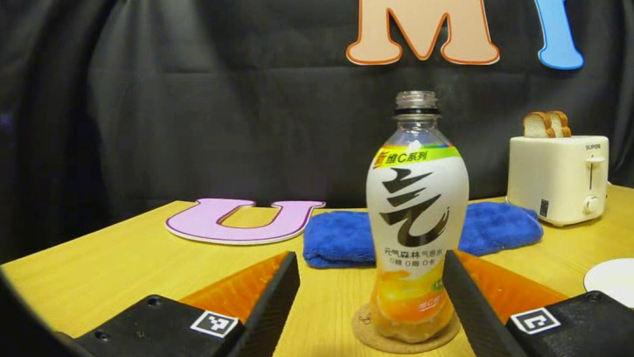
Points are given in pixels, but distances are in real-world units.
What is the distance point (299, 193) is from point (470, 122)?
0.498 meters

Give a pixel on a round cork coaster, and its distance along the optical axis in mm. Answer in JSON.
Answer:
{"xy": [371, 338], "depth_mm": 203}

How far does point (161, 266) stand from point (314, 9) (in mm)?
723

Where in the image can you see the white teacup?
(630,282)

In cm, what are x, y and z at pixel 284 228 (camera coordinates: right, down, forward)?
(-6.1, 10.4, 50.3)

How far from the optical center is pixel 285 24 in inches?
25.20

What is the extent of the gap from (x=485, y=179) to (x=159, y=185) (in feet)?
3.206

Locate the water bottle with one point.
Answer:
(417,225)

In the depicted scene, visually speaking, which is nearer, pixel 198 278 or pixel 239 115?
pixel 198 278

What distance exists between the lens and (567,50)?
1.558 ft

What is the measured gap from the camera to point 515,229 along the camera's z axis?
1.110ft

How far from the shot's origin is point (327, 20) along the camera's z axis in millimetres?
611

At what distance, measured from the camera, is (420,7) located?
1.779 feet

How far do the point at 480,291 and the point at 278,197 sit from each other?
700 mm

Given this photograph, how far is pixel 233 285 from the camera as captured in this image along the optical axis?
116 mm

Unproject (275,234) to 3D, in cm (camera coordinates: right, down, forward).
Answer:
(-7.4, 11.0, 47.0)

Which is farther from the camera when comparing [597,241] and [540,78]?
[540,78]

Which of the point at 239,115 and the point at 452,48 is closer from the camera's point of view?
the point at 452,48

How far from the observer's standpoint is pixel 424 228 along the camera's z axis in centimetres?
15.1

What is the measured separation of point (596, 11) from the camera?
39.1 cm
